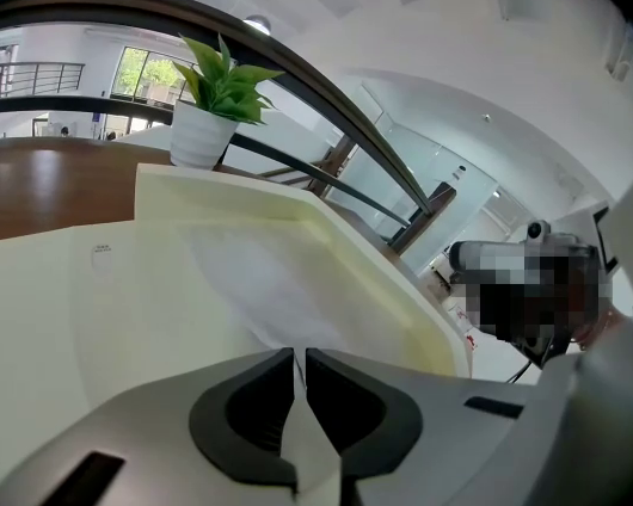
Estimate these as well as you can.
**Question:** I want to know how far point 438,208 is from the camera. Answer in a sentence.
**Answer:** From the look of it, point 438,208 is 1381 mm from the camera.

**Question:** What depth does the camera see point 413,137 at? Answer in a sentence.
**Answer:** In this image, the depth of point 413,137 is roughly 3165 mm.

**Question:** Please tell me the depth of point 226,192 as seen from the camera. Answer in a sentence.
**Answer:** Along the camera's viewing axis, point 226,192 is 159 mm out.

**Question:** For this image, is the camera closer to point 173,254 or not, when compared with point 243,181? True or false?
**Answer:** true

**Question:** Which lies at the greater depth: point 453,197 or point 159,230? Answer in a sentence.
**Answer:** Ranking point 453,197 and point 159,230 by depth, the farther comes out as point 453,197.

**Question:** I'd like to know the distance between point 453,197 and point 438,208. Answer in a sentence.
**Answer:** The segment joining point 453,197 and point 438,208 has a length of 167 mm.

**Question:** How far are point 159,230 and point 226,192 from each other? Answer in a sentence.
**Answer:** A straight line from point 159,230 to point 226,192 would be 72 mm long.

